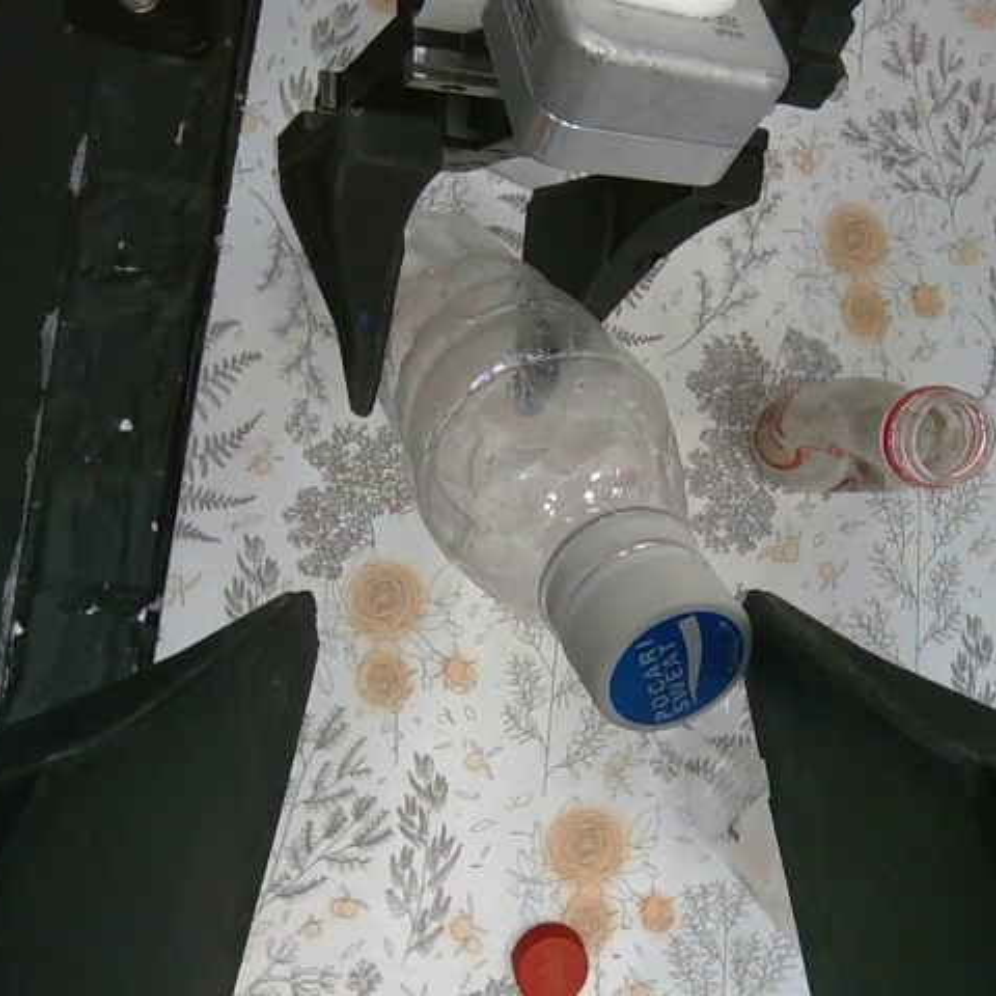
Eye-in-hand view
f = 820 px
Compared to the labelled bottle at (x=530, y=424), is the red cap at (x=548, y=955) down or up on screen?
down
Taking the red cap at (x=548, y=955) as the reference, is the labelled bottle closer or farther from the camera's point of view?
closer
